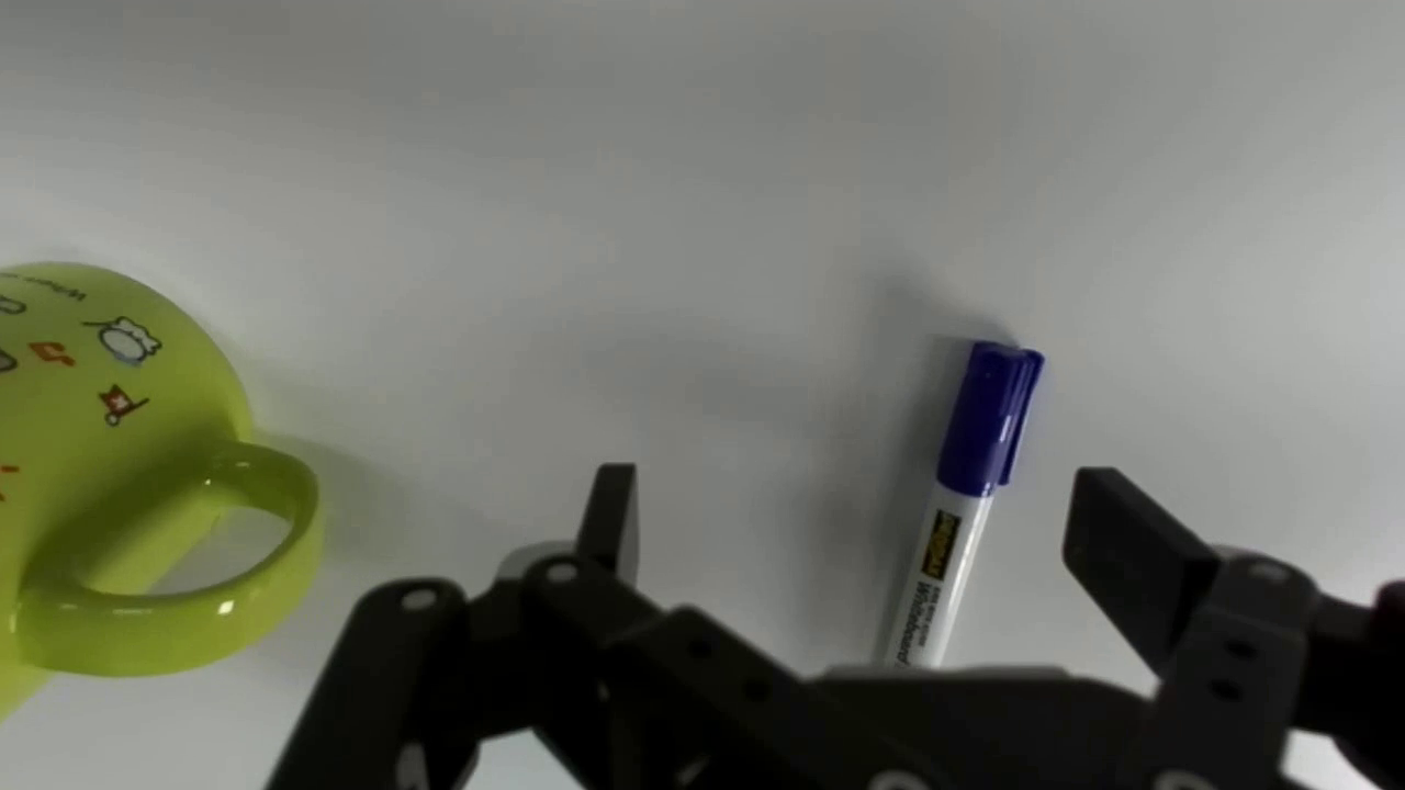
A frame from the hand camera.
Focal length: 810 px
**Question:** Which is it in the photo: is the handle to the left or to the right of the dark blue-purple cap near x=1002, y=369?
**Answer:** left

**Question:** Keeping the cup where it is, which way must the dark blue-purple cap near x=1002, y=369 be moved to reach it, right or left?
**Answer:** left

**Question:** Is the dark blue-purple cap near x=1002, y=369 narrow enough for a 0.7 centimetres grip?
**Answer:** no

